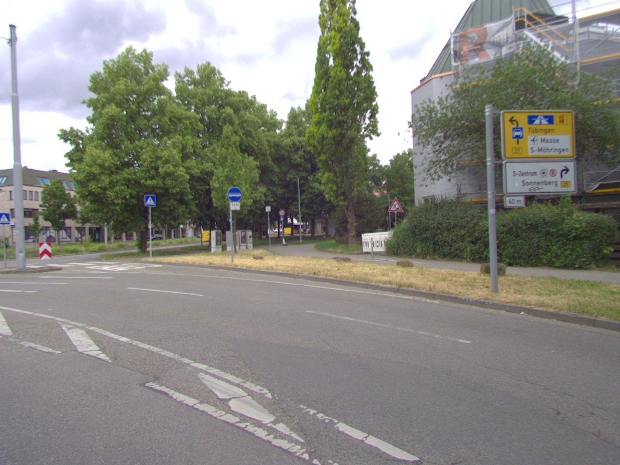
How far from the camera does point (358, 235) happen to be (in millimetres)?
27215

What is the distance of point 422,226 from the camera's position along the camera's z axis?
61.1 ft

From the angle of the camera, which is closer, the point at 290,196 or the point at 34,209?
the point at 290,196

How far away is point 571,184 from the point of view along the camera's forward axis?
8.83m

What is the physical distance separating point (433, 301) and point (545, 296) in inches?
78.3

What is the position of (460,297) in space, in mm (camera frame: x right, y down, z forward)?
(3042, 1277, 8482)

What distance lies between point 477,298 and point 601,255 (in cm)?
833

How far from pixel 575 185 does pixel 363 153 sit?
17.0m

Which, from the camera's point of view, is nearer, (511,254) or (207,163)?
(511,254)

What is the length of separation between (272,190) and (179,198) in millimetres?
13604

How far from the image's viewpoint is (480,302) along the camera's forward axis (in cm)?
817

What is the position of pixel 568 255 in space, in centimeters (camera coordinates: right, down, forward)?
(845, 71, 1385)

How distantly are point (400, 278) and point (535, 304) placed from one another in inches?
134

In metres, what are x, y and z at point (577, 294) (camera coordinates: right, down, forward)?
(4.84, 1.10, 7.70)

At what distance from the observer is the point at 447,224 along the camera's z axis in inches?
684

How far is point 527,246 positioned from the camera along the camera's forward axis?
1493 cm

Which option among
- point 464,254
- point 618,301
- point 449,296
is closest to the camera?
point 618,301

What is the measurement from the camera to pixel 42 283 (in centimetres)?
1335

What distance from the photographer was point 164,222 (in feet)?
98.5

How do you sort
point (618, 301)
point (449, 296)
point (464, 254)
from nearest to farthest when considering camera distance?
point (618, 301), point (449, 296), point (464, 254)

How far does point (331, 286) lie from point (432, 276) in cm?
258

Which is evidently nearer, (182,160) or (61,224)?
(182,160)

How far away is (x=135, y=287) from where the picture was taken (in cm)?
1126
